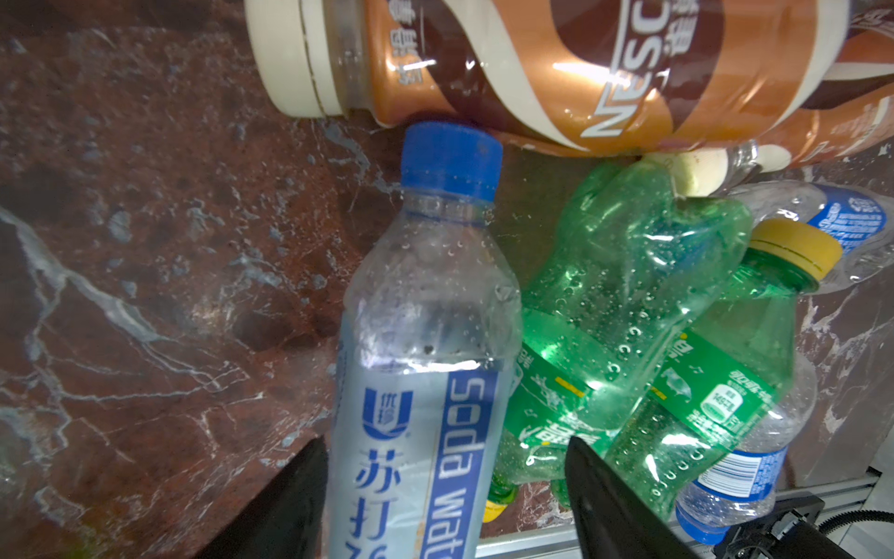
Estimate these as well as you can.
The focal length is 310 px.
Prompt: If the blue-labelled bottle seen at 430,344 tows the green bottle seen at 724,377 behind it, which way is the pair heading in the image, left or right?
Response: left

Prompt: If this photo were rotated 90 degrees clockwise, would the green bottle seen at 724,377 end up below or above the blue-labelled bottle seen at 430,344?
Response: below

